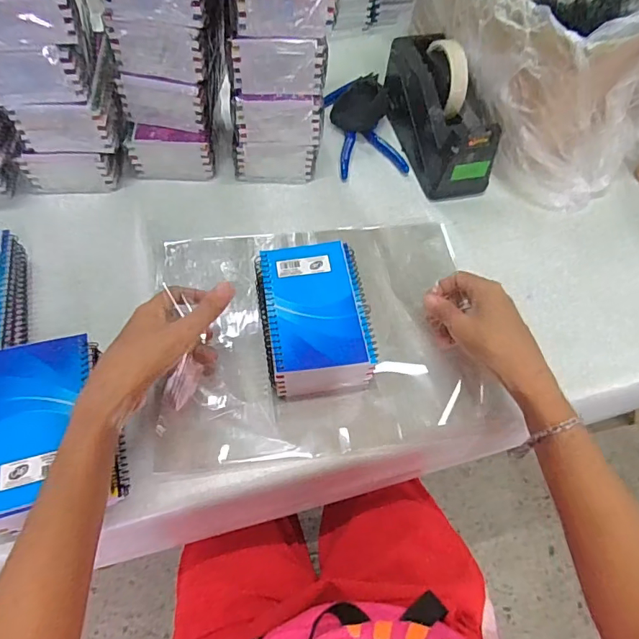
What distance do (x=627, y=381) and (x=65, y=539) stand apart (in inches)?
19.59

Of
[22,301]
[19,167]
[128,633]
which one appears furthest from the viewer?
[128,633]

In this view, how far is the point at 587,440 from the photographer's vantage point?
0.336 metres

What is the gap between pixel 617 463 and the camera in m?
1.159

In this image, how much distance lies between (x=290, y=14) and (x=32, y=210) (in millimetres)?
351

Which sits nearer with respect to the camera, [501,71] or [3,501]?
[3,501]

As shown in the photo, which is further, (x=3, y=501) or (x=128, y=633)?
(x=128, y=633)

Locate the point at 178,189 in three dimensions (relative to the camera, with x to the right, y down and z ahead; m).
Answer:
(-0.164, -0.151, 0.542)

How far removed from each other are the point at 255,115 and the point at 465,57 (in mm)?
246

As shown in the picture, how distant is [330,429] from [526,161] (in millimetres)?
388

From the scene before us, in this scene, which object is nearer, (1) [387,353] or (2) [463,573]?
(1) [387,353]

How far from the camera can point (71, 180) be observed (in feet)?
1.713

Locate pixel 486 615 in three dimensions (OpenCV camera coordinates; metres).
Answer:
(0.181, 0.322, 0.505)

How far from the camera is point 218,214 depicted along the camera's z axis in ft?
1.737

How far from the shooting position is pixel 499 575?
1.059m

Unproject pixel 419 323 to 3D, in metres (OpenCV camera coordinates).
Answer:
(0.103, 0.004, 0.478)

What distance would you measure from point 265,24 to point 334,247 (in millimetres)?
211

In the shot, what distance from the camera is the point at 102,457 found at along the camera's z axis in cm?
30.4

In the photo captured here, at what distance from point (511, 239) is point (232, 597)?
50.9 cm

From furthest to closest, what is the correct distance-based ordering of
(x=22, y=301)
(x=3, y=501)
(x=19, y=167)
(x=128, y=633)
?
(x=128, y=633)
(x=19, y=167)
(x=22, y=301)
(x=3, y=501)

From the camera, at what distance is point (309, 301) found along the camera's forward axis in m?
0.427

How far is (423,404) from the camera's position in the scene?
444mm

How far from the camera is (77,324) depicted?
45.6cm
